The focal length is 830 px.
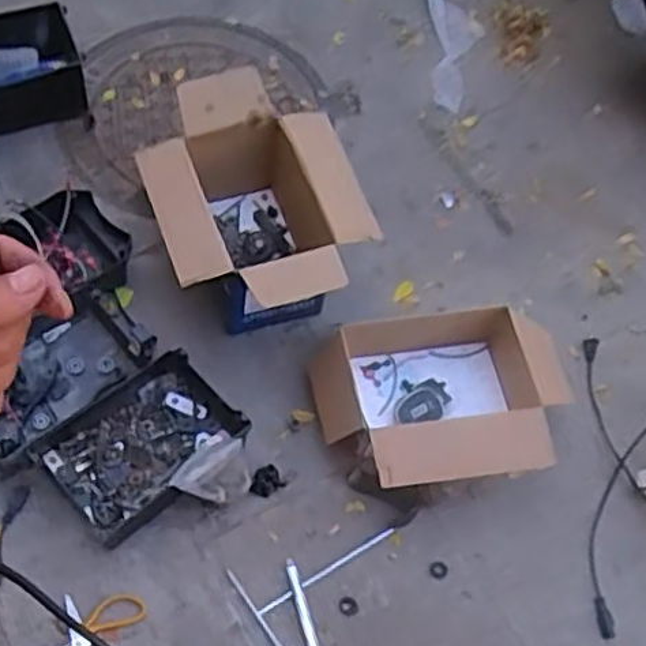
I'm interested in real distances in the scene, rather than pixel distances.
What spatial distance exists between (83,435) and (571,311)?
101.7 cm

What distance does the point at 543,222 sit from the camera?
1920mm

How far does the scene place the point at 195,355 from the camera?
161.0 cm

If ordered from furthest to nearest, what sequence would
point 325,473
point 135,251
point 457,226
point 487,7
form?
1. point 487,7
2. point 457,226
3. point 135,251
4. point 325,473

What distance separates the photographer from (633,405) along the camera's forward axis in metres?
1.680

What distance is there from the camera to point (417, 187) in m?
1.914

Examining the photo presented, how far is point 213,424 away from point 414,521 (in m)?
0.401

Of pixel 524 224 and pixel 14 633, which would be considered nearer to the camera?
pixel 14 633

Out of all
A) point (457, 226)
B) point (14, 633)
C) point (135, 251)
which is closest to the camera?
point (14, 633)

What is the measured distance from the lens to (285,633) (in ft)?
4.346

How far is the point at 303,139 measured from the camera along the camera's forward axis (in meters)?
1.655

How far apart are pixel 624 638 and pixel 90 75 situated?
1.613 meters

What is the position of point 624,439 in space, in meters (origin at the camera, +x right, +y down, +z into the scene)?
(0.565, 0.230, 1.627)

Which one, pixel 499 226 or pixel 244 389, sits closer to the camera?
pixel 244 389

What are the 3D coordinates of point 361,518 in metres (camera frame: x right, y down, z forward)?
(0.067, 0.348, 1.441)

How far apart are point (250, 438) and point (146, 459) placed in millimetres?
194

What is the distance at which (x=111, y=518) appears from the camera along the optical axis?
135.2cm

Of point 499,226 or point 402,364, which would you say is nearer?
point 402,364

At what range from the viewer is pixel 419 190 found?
1910 mm

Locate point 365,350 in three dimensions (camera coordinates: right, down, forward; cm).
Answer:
(7.6, 6.0, 159.7)

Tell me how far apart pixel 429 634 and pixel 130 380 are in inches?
27.14

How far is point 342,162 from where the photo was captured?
162.5 cm

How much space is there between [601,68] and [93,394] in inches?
58.99
